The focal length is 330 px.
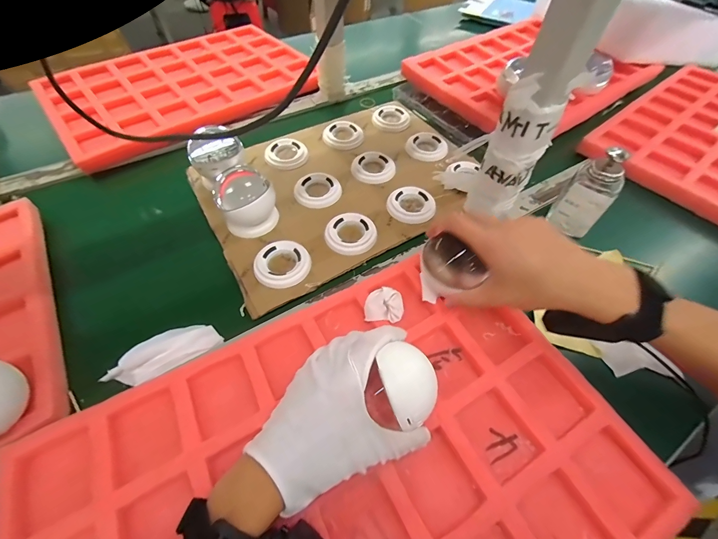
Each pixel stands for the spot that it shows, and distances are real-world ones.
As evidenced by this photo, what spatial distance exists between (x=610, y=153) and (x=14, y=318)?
727 mm

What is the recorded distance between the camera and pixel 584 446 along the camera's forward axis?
0.300 meters

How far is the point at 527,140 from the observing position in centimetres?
34.0

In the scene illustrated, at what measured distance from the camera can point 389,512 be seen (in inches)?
10.69

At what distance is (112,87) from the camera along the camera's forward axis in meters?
0.644

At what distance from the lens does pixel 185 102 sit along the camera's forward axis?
61.5cm

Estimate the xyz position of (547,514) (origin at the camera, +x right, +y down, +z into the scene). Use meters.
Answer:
(0.160, 0.209, 0.278)

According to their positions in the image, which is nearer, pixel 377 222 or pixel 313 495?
pixel 313 495

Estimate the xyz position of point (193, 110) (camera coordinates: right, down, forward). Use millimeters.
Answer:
(-305, -292, 601)

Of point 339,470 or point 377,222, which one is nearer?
point 339,470

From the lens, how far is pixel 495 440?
30.7 cm

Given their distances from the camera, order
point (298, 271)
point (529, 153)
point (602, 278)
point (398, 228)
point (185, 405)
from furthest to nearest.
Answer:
point (398, 228), point (298, 271), point (529, 153), point (185, 405), point (602, 278)

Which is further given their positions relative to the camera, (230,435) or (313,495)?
(230,435)

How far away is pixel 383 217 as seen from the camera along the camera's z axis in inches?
18.76

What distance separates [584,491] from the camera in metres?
0.275

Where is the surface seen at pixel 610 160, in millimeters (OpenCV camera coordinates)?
(314, -136, 407)

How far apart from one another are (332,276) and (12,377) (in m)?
0.332

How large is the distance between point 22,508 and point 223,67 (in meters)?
0.767

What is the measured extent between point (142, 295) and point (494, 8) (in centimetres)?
116.9

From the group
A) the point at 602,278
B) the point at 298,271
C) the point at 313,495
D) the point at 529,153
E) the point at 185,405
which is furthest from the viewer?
the point at 298,271

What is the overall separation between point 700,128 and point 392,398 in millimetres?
818

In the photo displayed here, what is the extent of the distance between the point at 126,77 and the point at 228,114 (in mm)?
259

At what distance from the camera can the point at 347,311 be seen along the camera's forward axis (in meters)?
0.371
